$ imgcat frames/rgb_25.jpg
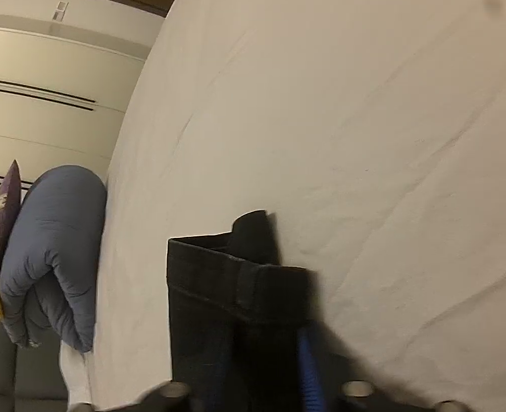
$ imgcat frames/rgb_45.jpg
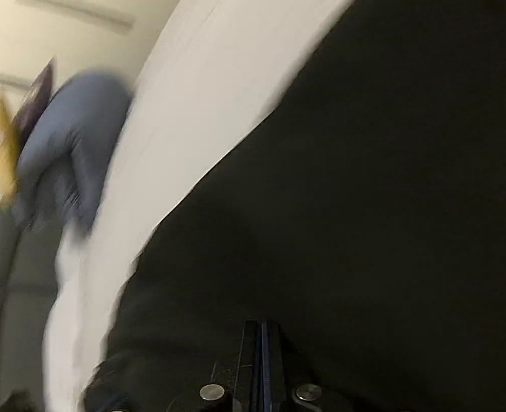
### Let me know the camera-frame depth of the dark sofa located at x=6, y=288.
60.2 inches

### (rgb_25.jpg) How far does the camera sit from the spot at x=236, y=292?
4.4 inches

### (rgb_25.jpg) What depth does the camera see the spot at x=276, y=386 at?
3.9 inches

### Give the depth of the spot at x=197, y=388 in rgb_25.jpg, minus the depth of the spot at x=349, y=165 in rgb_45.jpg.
-2.9 inches

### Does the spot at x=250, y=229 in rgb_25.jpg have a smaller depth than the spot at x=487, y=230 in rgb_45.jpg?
No

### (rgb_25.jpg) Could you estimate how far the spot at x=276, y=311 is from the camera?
4.2 inches

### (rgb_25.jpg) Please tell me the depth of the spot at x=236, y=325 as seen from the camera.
4.3 inches

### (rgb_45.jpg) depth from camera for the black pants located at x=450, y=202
4.1 inches

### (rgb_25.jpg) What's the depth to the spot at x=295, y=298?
4.4 inches

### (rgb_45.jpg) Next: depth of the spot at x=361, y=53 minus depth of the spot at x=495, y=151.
2.7 inches

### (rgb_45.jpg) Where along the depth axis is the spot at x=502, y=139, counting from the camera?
3.6 inches

